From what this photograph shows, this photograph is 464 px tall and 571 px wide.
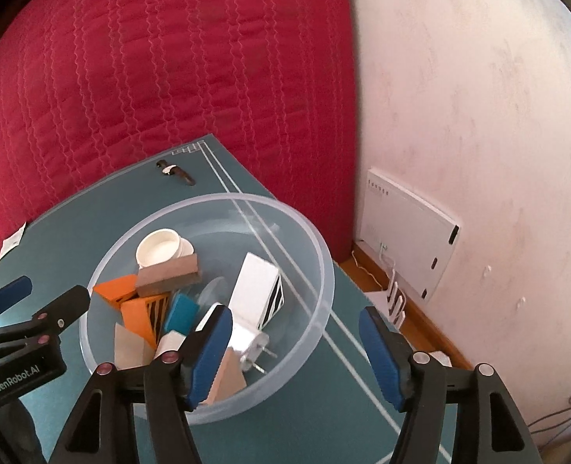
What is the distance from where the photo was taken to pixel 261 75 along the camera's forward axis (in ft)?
1.786

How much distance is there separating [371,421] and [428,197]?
65.6 centimetres

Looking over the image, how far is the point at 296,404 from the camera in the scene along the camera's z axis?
13.0cm

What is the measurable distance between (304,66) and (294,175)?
342 mm

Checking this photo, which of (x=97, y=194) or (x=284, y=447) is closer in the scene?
(x=284, y=447)

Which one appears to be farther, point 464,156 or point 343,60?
point 343,60

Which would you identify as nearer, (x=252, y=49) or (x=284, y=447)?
(x=284, y=447)

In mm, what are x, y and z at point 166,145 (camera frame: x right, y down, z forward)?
(-303, -225, 543)

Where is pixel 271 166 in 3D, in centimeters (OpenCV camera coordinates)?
(-4.3, -19.3, 70.0)

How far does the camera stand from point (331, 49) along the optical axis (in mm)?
562

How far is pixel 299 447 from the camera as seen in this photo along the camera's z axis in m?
0.106

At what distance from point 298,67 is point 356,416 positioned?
0.731 meters

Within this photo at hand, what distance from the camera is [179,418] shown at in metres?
0.046

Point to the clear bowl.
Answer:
[317,255]

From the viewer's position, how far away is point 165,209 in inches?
10.05

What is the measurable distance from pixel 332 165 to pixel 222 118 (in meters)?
0.394

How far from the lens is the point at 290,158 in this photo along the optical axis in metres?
0.711

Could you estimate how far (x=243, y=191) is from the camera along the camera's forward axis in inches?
13.20
